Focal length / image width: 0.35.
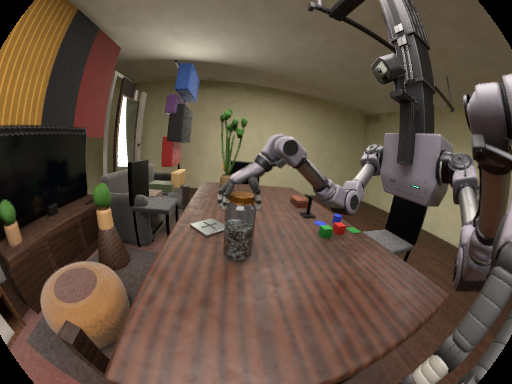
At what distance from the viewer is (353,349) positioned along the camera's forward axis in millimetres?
225

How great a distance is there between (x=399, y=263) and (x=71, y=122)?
10.427 ft

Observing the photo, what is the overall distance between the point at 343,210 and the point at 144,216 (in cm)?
177.6

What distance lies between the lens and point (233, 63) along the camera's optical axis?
9.883 feet

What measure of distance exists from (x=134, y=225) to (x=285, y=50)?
3.412 meters

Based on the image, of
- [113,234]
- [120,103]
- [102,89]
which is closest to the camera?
[113,234]

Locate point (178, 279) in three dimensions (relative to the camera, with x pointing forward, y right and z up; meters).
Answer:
(0.418, -0.216, -0.244)

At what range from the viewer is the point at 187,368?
18.0 centimetres

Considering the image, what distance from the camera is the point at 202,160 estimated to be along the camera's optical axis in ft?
14.782

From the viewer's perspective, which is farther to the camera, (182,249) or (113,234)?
(113,234)

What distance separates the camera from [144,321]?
0.254 metres

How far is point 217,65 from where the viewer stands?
3108 millimetres

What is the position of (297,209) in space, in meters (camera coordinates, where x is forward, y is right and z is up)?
(1.185, 0.285, -0.120)

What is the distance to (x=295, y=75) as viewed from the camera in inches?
130.66

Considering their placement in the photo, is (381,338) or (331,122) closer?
(381,338)

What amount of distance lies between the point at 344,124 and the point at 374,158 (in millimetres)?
5280

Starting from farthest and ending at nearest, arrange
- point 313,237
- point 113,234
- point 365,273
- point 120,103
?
point 120,103 > point 113,234 > point 313,237 > point 365,273

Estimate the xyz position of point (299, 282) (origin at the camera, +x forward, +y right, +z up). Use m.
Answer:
(0.467, 0.129, -0.269)

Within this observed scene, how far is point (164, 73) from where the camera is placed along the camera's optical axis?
129.90 inches

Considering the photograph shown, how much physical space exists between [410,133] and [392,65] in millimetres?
247

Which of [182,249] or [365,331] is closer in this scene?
[365,331]

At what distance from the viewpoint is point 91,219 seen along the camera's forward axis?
4.125 ft

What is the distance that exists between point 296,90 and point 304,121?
936 millimetres
